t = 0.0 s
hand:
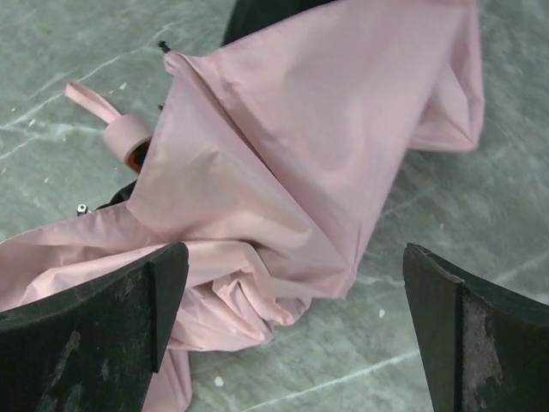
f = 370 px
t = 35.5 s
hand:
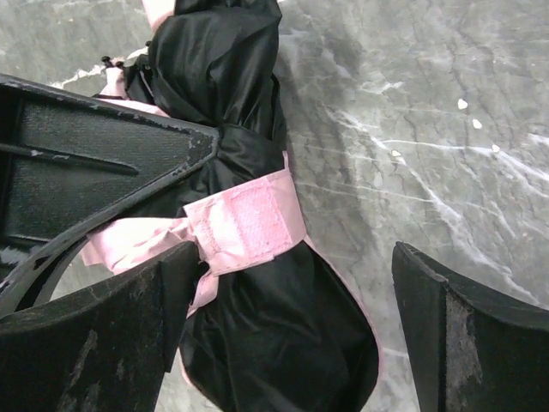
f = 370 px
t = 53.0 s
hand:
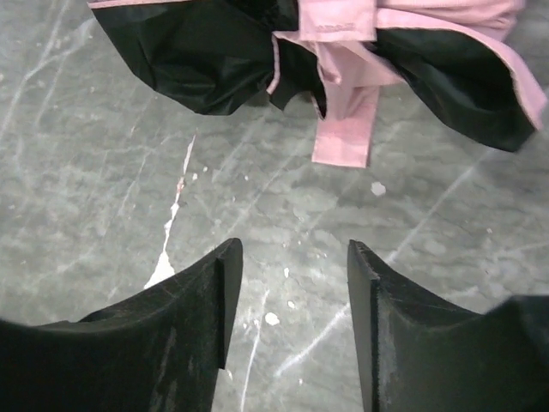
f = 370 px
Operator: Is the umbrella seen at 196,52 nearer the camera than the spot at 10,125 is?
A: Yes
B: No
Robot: A: Yes
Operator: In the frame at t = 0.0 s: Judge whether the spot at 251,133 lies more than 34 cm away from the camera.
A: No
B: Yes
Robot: A: No
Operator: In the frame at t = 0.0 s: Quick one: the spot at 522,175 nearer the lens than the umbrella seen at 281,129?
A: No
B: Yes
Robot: A: No
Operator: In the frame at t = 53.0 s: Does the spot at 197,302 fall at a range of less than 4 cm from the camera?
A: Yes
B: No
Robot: B: No
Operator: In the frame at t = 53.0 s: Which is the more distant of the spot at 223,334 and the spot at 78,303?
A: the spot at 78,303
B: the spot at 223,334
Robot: A: the spot at 78,303
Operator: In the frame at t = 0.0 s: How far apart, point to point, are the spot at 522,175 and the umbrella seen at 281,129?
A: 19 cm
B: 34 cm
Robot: A: 19 cm
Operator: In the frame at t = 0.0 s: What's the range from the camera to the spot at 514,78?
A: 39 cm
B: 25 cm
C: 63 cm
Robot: B: 25 cm
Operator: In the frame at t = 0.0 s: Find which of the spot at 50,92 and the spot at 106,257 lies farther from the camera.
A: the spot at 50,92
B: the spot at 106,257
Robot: A: the spot at 50,92
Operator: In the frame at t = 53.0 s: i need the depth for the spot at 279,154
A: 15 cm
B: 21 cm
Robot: B: 21 cm
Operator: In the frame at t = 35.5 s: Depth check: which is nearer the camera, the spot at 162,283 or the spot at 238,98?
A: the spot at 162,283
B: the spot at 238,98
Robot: A: the spot at 162,283
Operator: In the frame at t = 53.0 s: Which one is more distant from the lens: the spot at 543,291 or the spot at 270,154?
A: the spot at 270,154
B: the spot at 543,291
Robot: A: the spot at 270,154
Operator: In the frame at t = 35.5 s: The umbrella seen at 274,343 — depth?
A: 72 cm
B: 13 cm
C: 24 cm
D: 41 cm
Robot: B: 13 cm
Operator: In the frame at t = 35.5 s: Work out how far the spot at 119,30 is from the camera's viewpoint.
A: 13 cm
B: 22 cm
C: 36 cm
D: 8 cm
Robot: B: 22 cm
